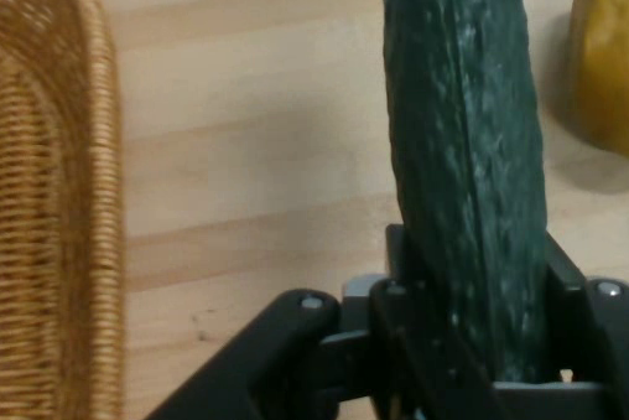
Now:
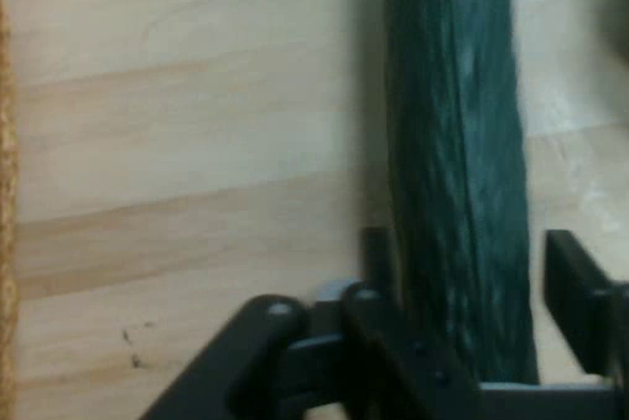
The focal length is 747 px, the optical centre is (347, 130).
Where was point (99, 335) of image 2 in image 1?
[179, 317]
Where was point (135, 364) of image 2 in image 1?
[201, 339]
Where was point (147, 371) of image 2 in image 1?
[210, 343]
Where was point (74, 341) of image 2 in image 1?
[162, 321]
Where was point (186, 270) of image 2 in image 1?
[240, 272]
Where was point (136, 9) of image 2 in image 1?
[201, 83]
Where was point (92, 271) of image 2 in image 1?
[173, 272]
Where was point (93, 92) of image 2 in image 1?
[171, 143]
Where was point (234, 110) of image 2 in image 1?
[273, 157]
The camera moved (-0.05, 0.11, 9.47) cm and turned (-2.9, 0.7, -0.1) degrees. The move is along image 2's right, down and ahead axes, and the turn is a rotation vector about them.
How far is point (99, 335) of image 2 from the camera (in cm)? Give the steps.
In image 1: (179, 317)
Lens distortion: small
With the camera's turn undone = (179, 317) rotated by (2.9, -0.7, 0.1) degrees = (171, 277)
Disparity in x = 171 - 99 = 72 px
Pixels from centre = 171 - 347 = -176 px
Depth = (focal length * move right - pixels from centre * move ahead) / disparity = (747 * (-0.05) - (-176) * 9.47) / 72 = (-37.35 - (-1666.72)) / 72 = 1629.37 / 72 = 22.6 cm
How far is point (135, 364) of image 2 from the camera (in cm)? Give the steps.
In image 1: (201, 339)
Lens distortion: small
With the camera's turn undone = (201, 339) rotated by (2.9, -0.7, 0.1) degrees = (193, 299)
Disparity in y = 299 - 364 = -65 px
Pixels from centre = 299 - 130 = 169 px
Depth = (focal length * move down - pixels from centre * move ahead) / disparity = (747 * 0.11 - 169 * 9.47) / (-65) = (82.17 - 1600.43) / (-65) = -1518.26 / (-65) = 23.4 cm
